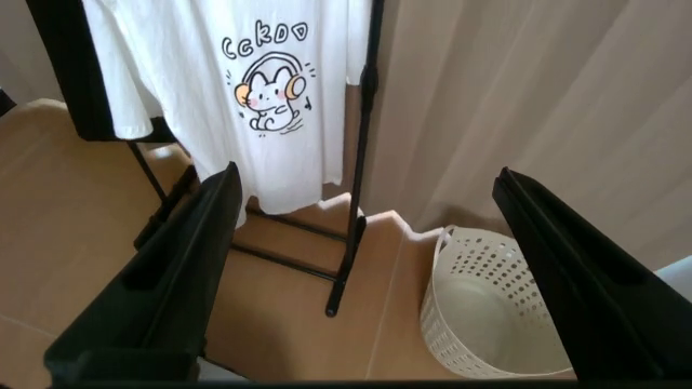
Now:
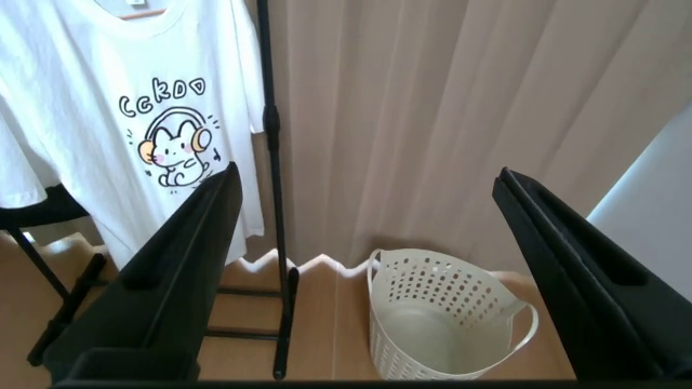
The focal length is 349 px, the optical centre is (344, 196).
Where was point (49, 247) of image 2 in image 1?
[154, 152]
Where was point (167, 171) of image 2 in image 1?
[258, 115]
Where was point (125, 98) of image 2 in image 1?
[228, 40]
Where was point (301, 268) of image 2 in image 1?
[369, 218]
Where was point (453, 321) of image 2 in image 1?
[513, 309]
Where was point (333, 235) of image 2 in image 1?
[408, 194]
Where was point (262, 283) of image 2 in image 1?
[330, 224]
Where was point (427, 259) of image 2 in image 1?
[502, 244]
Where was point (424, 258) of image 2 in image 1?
[499, 242]
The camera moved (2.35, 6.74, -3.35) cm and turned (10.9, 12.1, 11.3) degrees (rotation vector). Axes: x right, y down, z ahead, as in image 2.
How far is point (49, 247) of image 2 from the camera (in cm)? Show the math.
Match in image 1: (154, 152)
Lens distortion: too large to triangulate
Depth by eye ≈ 123.8 cm
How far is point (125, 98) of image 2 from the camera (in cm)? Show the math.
Match in image 1: (228, 40)
Lens distortion: small
With the camera's turn undone = (228, 40) rotated by (-10.9, -12.1, -11.3) degrees = (125, 136)
Shift in y = 136 - 98 = 38 px
Pixels from centre = 136 - 196 = -60 px
Depth = (focal length × move down - pixels from centre × move ahead) / shift = (349 × 6.74 - (-60) × (-3.35)) / 38 = (2352.26 - 201) / 38 = 2151.26 / 38 = 56.6 cm
